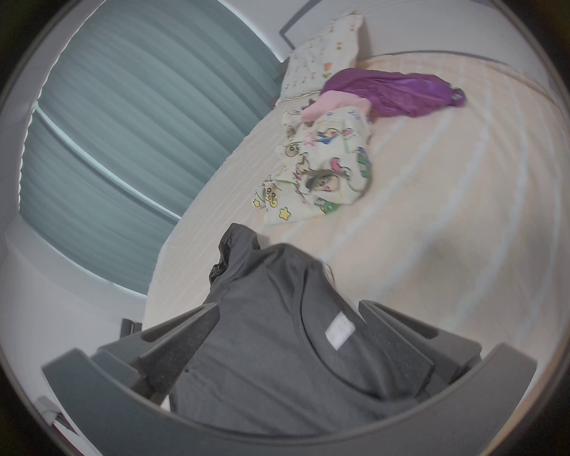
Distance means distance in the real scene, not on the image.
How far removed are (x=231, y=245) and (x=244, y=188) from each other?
225 mm

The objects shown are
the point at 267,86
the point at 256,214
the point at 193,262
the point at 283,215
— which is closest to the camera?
the point at 283,215

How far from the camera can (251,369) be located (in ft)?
0.54

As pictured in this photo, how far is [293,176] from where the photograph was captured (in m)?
0.28

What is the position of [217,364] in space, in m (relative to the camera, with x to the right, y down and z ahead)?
(-0.118, 0.238, 0.202)

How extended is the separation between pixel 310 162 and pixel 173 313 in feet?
2.01

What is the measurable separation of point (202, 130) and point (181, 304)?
1349 millimetres

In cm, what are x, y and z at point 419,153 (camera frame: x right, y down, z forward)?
(20.0, -11.1, 16.8)

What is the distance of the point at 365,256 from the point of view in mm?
164

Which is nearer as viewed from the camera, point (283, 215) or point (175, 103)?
point (283, 215)

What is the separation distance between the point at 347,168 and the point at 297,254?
5.13 inches

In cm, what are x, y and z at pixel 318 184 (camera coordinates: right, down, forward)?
(5.1, -6.5, 22.4)

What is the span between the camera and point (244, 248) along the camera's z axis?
29.0cm

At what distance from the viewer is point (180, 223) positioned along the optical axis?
1.00 metres

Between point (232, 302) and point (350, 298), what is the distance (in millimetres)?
203

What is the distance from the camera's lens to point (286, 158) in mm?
291

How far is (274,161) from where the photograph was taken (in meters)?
0.45

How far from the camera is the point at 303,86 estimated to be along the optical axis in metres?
0.62

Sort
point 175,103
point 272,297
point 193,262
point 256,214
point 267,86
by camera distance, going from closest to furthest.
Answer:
point 272,297 < point 256,214 < point 193,262 < point 175,103 < point 267,86

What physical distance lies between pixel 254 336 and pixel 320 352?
3.96 inches

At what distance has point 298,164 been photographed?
230 millimetres

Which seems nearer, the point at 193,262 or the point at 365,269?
the point at 365,269

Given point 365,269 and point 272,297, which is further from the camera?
point 272,297
